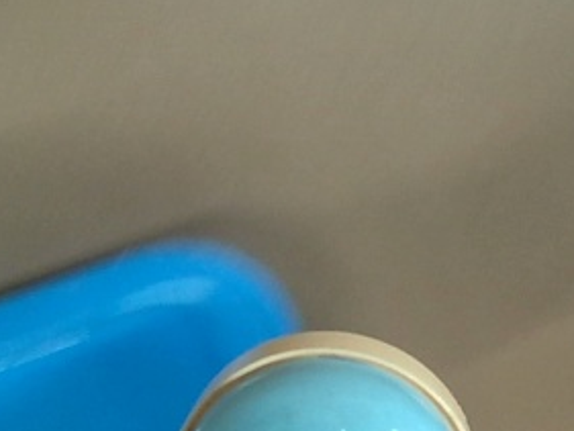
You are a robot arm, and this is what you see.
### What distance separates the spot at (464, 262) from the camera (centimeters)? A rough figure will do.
28cm

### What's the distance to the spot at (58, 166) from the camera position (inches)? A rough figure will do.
10in

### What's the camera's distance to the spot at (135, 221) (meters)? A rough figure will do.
0.26m

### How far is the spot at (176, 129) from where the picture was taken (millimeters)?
257mm

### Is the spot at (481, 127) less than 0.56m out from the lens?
yes

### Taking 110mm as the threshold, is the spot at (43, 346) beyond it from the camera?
yes

